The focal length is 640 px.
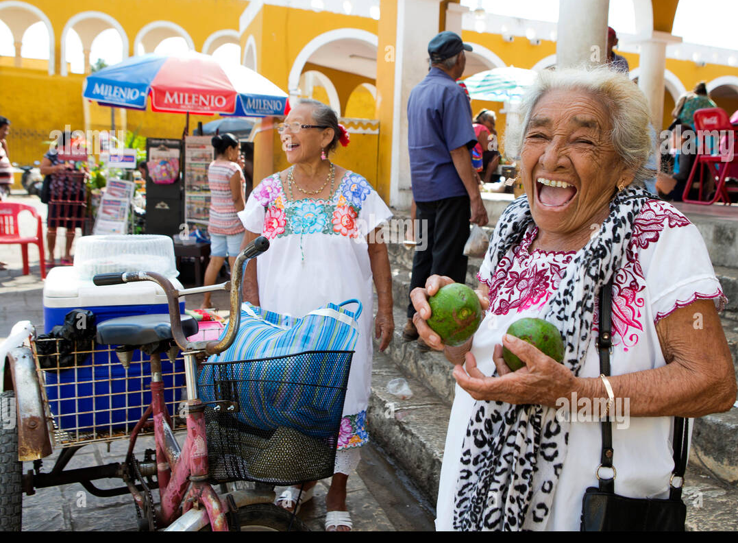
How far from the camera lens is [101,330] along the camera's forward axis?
2234 millimetres

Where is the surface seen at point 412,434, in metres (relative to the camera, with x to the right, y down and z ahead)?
(0.25, 0.91, 3.58)

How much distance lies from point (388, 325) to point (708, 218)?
292 centimetres

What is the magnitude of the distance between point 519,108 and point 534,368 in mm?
781

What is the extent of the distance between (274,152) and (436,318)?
1132 centimetres

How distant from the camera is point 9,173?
896 centimetres

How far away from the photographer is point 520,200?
73.0 inches

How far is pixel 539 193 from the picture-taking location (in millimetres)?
1639

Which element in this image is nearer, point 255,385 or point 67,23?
point 255,385

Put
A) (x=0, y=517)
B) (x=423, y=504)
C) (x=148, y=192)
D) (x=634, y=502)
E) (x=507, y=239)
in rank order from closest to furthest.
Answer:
(x=634, y=502) → (x=507, y=239) → (x=0, y=517) → (x=423, y=504) → (x=148, y=192)

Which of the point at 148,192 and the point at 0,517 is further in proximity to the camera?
the point at 148,192

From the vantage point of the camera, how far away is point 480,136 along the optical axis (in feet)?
28.3

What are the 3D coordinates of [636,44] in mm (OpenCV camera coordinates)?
(3856, -3277, 9073)

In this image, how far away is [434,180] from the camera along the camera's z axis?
416 cm

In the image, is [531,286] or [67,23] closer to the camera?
[531,286]

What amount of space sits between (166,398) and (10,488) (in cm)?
64

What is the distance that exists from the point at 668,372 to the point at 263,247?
1.18 m

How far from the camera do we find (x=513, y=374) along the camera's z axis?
4.44 feet

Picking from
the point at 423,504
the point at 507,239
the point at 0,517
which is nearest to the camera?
the point at 507,239

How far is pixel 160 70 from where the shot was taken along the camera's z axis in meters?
7.77

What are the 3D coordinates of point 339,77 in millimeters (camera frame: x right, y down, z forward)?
(-1063, -7042, 23257)

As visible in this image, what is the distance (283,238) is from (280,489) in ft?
4.31

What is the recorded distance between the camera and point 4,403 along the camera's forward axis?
2516 millimetres
